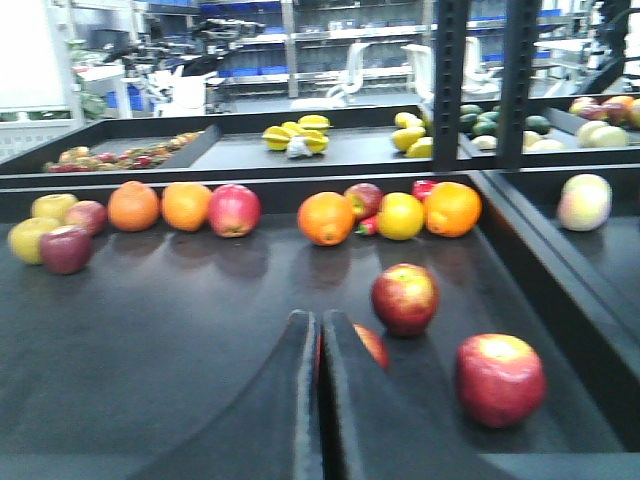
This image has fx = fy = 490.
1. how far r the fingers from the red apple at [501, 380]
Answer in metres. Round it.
The gap is 0.35 m.
